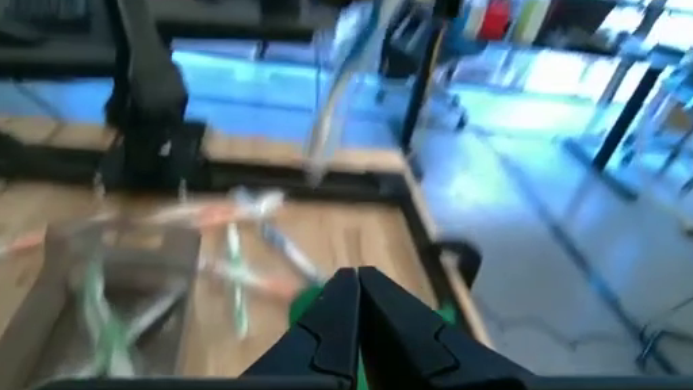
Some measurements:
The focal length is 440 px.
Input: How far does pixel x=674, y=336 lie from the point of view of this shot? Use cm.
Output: approximately 187.9 cm
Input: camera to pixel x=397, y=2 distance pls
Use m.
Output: approximately 0.233 m
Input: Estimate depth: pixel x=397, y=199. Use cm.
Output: approximately 66.9 cm
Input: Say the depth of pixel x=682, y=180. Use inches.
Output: approximately 135.0 in
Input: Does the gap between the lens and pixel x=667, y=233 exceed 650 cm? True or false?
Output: false
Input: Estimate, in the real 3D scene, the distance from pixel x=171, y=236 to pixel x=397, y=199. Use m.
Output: approximately 0.348 m
